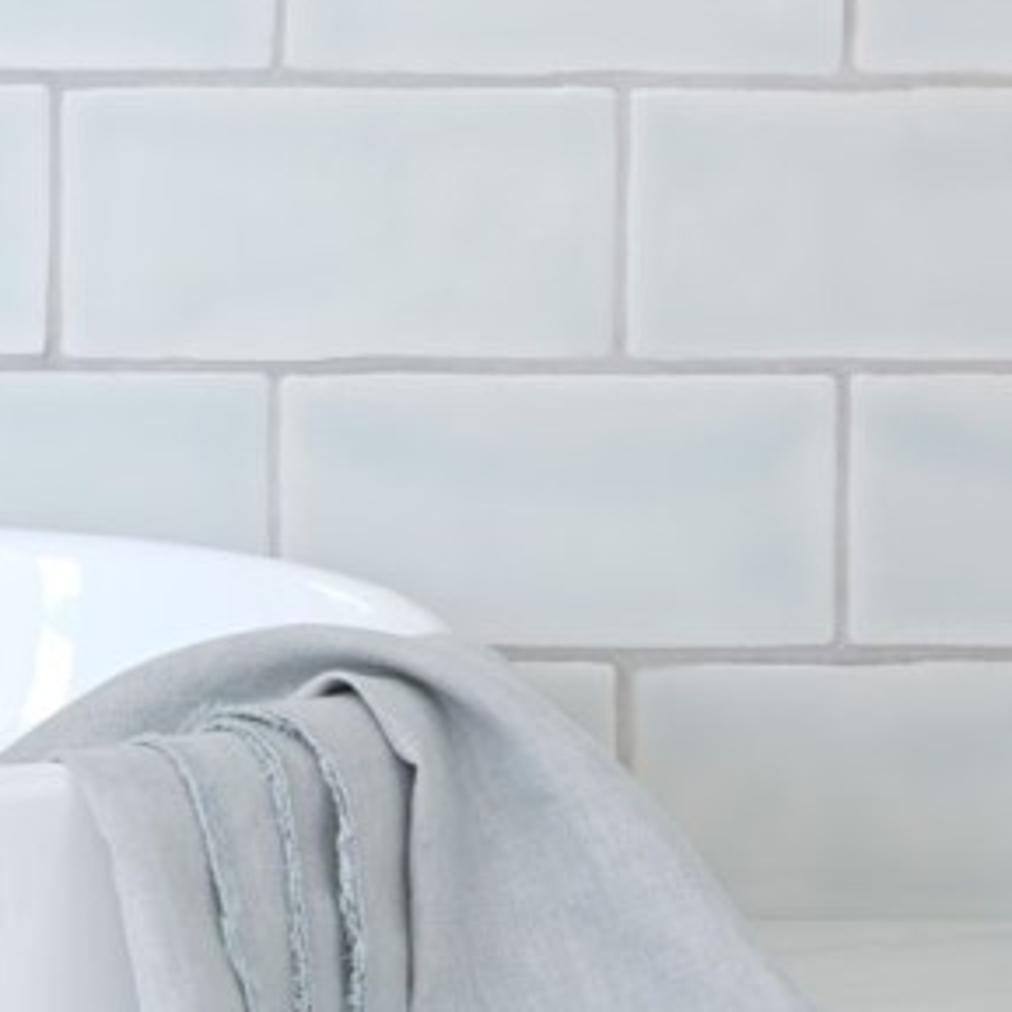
Along its longest axis, the glossy metro tile seen at (576, 502) measures 0.16 m.
Between the folded towel seen at (442, 943) and the glossy metro tile seen at (576, 502), the one that lies farther from the camera is the glossy metro tile.
